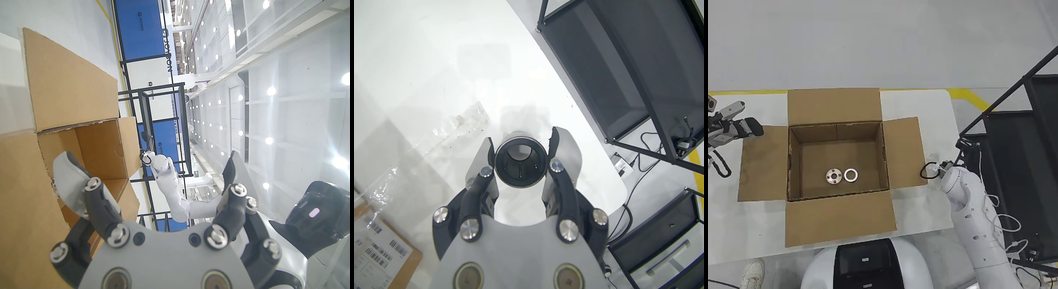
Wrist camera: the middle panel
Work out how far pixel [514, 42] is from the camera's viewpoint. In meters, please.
0.169 meters
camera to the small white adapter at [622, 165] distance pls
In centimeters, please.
78.0 centimeters
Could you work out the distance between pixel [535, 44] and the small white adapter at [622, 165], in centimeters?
91.0 centimeters
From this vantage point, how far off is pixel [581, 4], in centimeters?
64.3 centimeters
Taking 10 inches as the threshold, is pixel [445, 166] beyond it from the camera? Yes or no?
no
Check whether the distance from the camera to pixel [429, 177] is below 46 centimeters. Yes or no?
yes
